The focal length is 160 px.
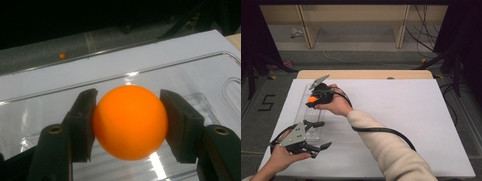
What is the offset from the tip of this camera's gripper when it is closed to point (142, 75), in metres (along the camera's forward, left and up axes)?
(0.056, -0.019, 0.022)

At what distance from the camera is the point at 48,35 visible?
116.2 cm

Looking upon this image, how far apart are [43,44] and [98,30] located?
449 millimetres

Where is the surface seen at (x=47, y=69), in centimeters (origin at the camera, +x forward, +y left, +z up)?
(26.4, 12.0, 3.5)

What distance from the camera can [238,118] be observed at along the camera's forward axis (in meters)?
0.211

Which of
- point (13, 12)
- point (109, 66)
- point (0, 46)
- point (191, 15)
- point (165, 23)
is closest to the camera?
point (109, 66)

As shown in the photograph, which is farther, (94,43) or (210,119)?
(94,43)

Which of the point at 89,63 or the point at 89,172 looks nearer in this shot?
the point at 89,172

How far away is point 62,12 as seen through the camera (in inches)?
41.10

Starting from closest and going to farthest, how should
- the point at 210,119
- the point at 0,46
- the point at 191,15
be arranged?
the point at 210,119
the point at 0,46
the point at 191,15

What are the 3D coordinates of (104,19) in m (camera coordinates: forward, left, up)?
(1.188, 0.119, 0.520)

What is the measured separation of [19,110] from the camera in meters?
0.161

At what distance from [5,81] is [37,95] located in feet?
0.473

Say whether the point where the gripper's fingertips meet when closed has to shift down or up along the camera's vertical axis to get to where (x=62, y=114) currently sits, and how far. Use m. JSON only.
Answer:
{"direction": "down", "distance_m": 0.024}

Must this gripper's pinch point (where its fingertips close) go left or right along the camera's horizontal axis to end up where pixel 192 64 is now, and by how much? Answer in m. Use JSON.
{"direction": "right", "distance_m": 0.072}

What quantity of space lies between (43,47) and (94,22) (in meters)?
0.437

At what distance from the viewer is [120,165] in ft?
0.591

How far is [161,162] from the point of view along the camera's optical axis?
0.182 m

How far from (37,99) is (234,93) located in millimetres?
246

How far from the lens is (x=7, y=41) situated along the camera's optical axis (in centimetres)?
106.6

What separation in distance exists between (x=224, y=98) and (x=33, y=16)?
112.5 cm

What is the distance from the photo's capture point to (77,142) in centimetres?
7.1

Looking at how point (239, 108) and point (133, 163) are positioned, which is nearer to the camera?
point (133, 163)

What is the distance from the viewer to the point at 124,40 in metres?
1.306

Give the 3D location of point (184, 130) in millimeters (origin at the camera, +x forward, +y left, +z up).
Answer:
(73, -28, -18)

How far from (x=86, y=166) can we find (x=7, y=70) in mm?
1225

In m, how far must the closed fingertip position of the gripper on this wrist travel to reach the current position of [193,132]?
0.050
